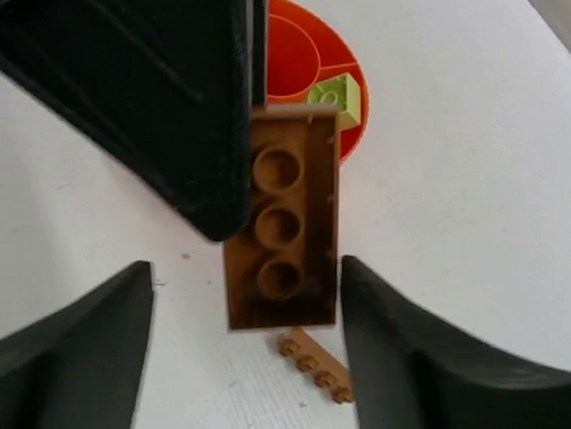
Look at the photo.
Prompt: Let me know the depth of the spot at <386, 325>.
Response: 9.5 centimeters

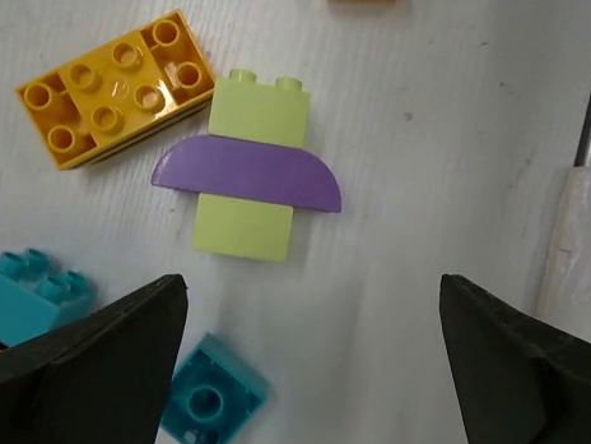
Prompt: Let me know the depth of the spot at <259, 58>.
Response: 19.6 centimeters

